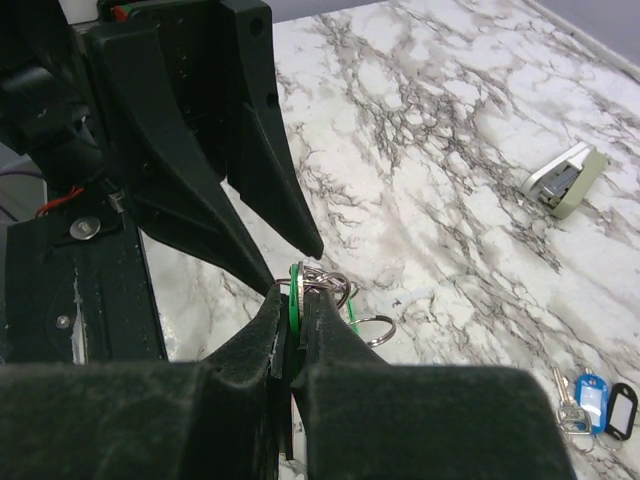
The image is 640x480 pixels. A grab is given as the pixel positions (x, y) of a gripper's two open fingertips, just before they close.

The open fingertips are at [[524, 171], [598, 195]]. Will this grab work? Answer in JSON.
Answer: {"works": true}

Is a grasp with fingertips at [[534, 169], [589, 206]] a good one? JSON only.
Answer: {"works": true}

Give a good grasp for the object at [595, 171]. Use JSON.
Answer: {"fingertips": [[538, 165], [592, 201]]}

